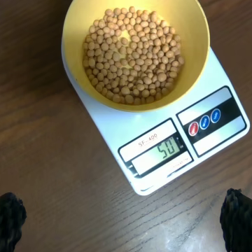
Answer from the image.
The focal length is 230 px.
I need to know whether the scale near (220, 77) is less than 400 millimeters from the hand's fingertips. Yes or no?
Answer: yes
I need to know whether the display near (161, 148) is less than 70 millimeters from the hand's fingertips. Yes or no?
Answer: no
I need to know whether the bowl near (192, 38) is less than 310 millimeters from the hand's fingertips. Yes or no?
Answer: yes
